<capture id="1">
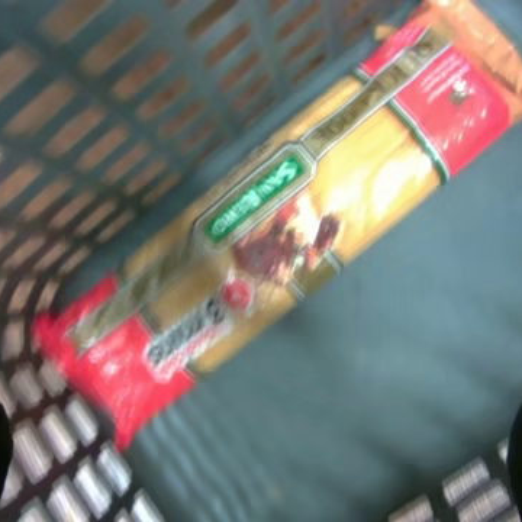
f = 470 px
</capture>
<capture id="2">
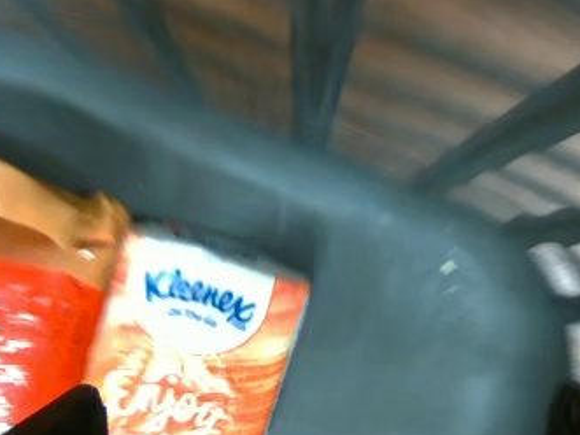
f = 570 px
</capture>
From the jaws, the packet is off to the left as seen in the photo.
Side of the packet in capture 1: right.
